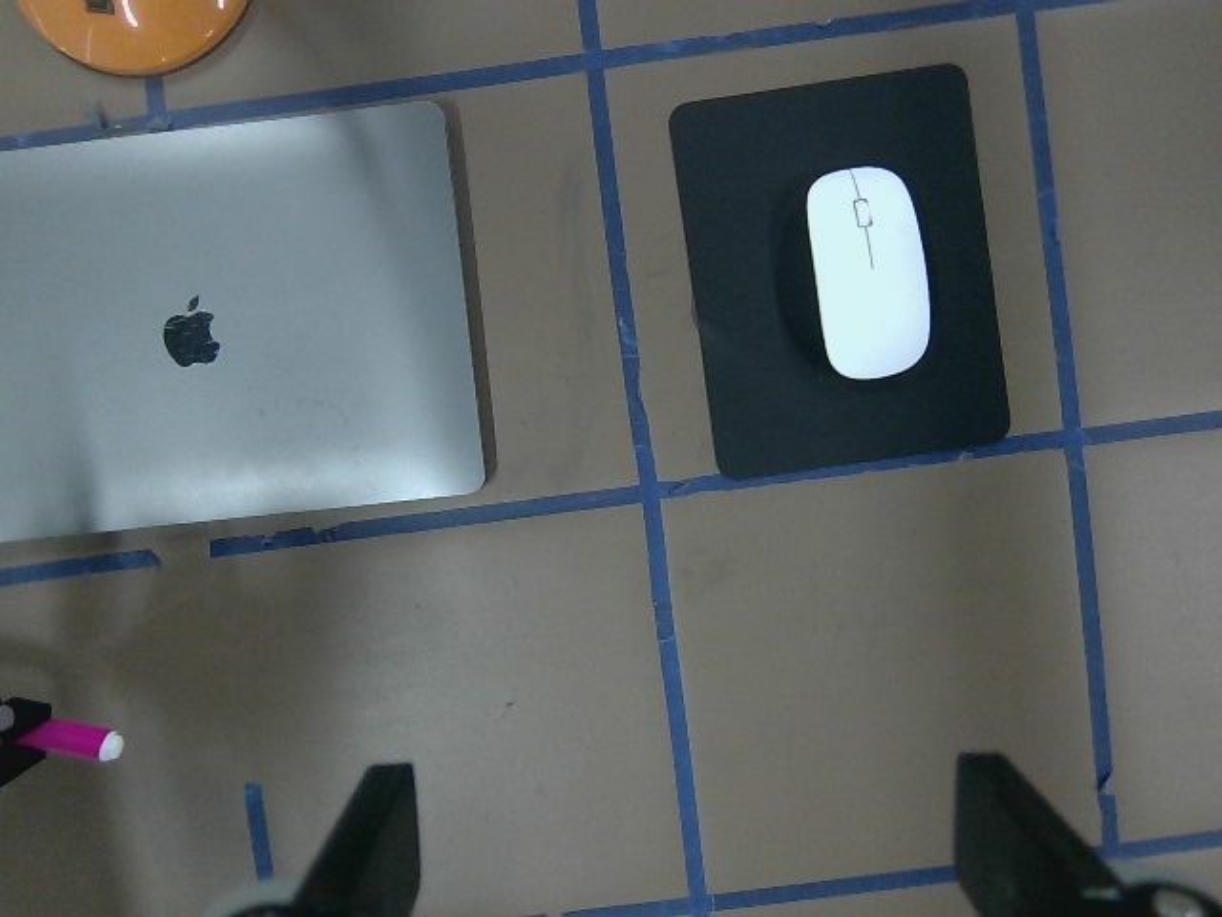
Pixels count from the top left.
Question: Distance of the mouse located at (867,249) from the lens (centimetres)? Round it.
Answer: Around 47 centimetres.

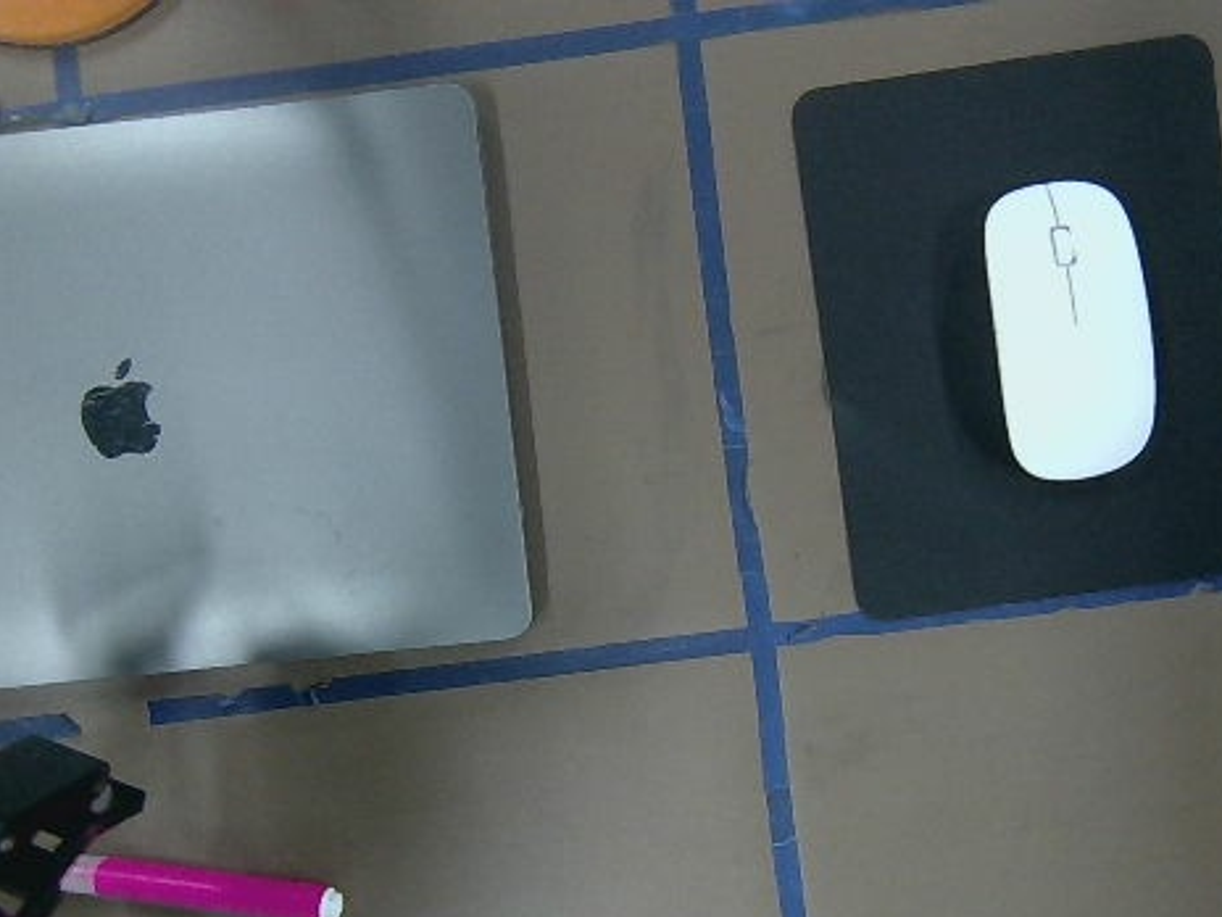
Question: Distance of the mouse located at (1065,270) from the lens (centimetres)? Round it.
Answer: Around 46 centimetres.

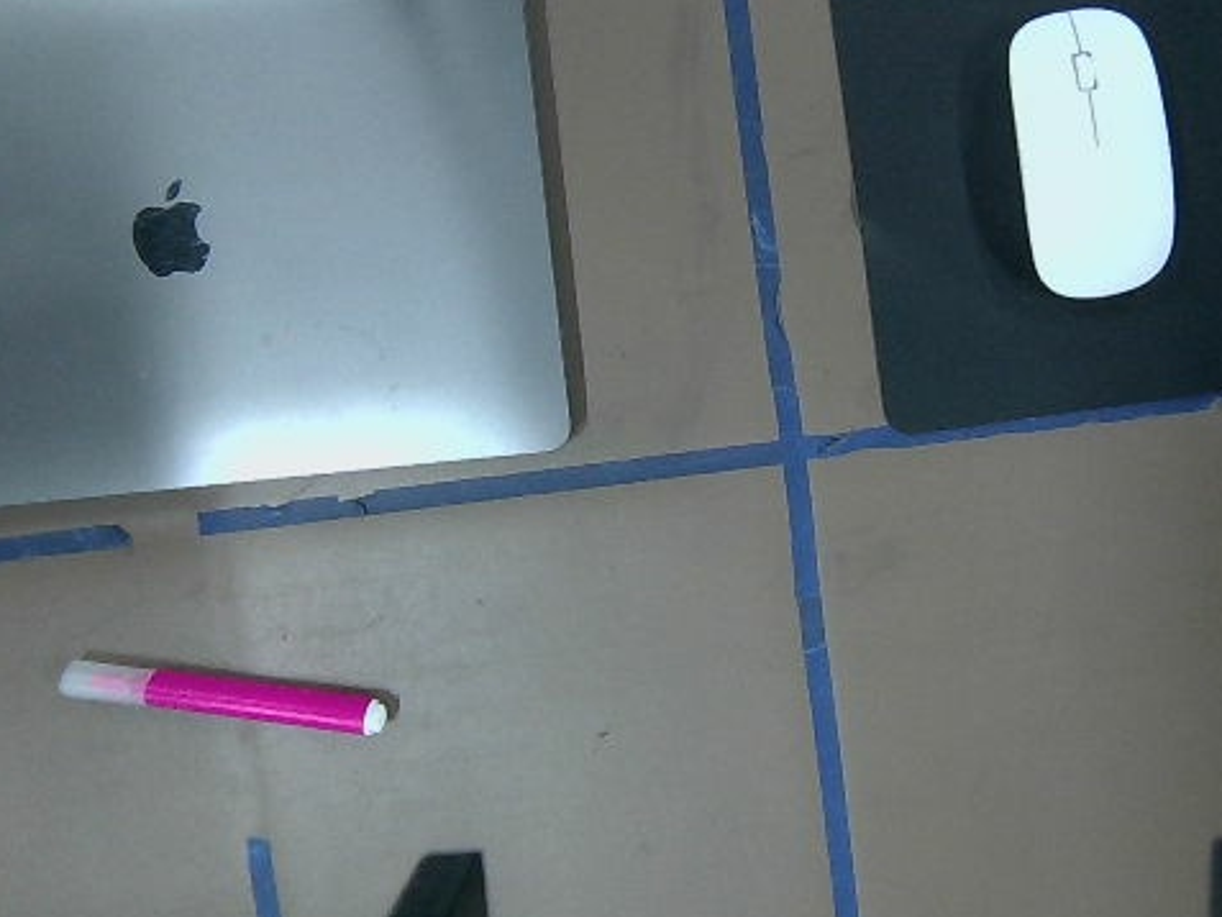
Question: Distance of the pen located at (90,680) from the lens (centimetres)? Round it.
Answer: Around 50 centimetres.

